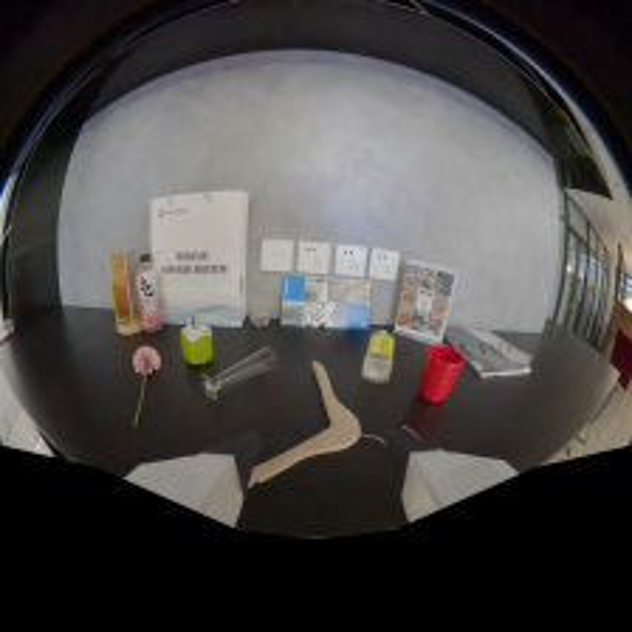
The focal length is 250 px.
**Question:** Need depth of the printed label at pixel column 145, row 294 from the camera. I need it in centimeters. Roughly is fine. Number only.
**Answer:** 51

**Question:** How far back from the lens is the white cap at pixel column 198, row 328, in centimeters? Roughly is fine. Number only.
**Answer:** 43

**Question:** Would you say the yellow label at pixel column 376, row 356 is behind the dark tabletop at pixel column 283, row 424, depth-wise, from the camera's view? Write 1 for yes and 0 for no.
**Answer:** 1

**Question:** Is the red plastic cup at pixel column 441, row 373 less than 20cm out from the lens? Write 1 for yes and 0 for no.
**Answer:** 0

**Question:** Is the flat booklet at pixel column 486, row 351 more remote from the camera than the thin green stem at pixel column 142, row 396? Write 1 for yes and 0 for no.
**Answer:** 1

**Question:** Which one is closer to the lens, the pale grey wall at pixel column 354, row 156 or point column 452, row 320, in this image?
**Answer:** pale grey wall at pixel column 354, row 156

